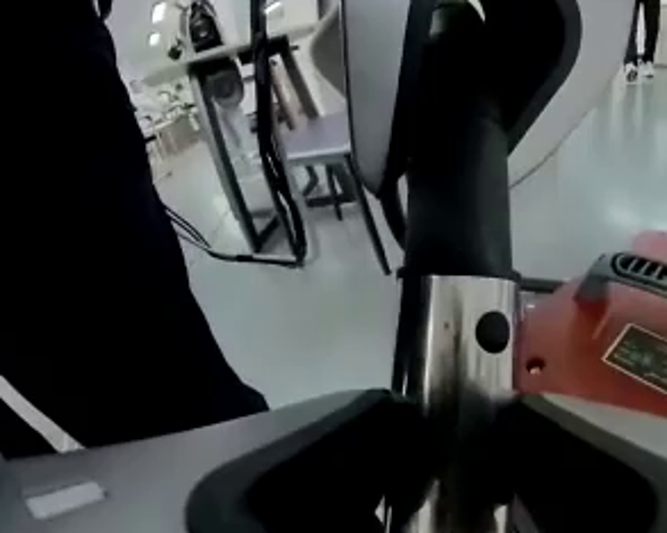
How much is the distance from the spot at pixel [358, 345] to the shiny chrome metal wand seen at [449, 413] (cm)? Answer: 81
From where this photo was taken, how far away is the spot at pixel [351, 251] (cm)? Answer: 122
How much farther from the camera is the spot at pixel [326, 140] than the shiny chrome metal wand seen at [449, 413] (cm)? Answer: 79
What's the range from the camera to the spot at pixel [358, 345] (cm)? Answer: 88
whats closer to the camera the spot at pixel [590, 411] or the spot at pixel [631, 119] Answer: spot at pixel [590, 411]
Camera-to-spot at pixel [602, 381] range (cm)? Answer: 15
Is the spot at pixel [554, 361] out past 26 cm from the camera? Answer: No
